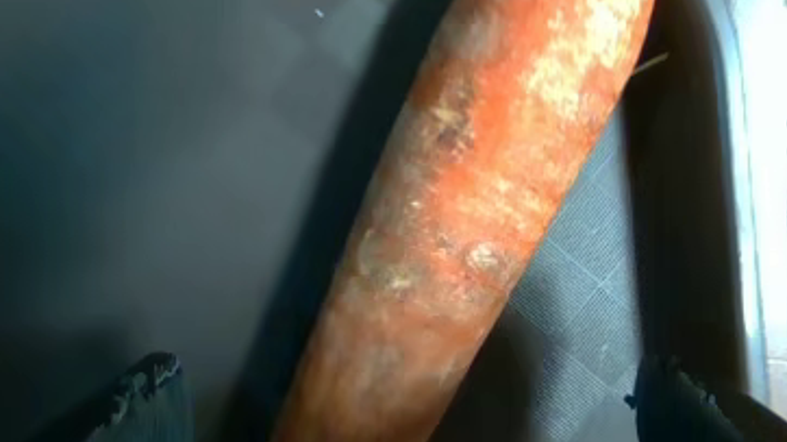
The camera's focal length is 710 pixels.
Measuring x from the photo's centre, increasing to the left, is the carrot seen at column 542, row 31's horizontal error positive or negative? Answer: Negative
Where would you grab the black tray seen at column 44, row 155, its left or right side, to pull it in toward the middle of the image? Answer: Right
